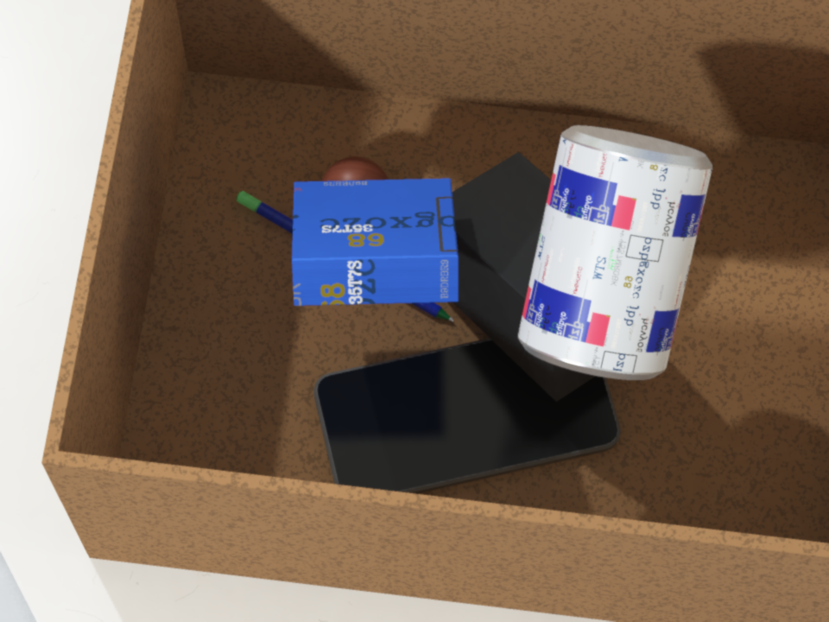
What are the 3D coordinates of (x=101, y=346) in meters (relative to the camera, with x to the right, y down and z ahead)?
(-0.156, 0.018, 1.042)

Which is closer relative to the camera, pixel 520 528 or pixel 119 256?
pixel 520 528

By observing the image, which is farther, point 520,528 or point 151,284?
point 151,284

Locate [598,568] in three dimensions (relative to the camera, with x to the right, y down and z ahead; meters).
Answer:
(0.089, 0.125, 1.014)

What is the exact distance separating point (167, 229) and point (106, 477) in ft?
0.816

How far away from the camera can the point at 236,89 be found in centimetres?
121.7

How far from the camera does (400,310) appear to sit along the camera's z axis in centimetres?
116.8

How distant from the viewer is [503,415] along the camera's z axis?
113.8 centimetres

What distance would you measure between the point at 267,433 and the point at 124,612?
0.123 meters

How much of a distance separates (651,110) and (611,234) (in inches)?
9.29

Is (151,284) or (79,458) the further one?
(151,284)

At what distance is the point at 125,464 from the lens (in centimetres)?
95.9

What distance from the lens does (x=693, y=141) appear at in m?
1.209

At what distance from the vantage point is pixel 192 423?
1.142 metres

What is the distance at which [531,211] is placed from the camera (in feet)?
3.626

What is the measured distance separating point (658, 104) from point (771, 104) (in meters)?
0.064

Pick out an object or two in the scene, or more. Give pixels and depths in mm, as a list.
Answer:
- can (614, 252): 980 mm

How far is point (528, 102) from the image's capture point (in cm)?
120.6
